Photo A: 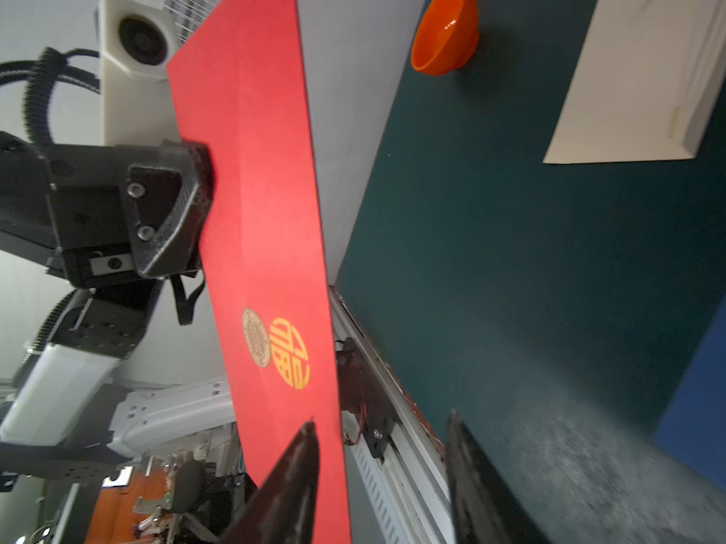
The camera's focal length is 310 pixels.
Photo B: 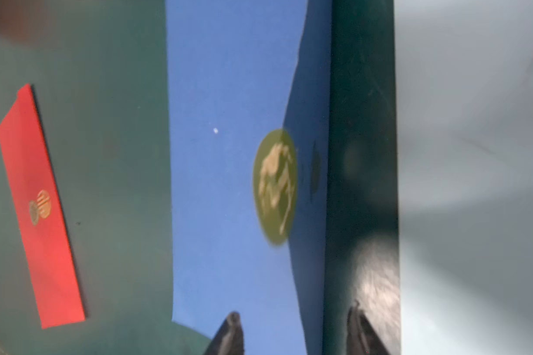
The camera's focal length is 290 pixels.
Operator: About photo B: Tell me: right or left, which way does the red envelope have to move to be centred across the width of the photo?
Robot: right
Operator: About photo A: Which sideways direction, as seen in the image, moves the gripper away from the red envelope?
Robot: right
